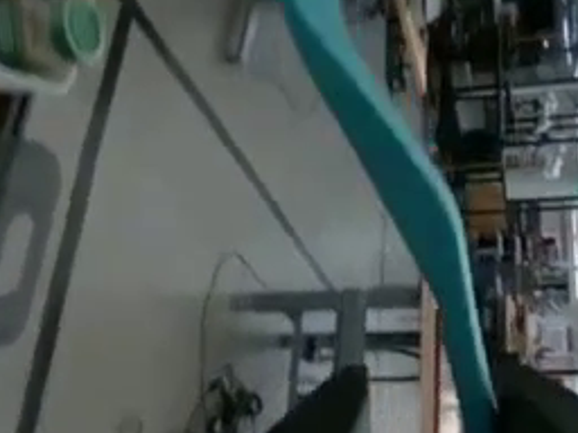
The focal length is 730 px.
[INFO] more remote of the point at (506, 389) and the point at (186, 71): The point at (186, 71).
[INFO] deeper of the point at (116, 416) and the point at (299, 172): The point at (299, 172).
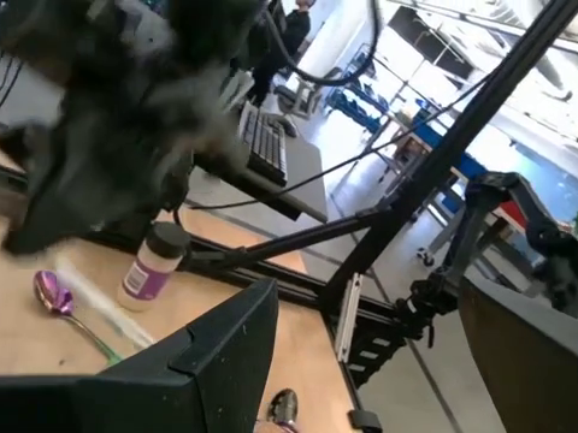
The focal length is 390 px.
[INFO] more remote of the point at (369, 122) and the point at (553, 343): The point at (369, 122).
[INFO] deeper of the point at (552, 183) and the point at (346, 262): The point at (552, 183).
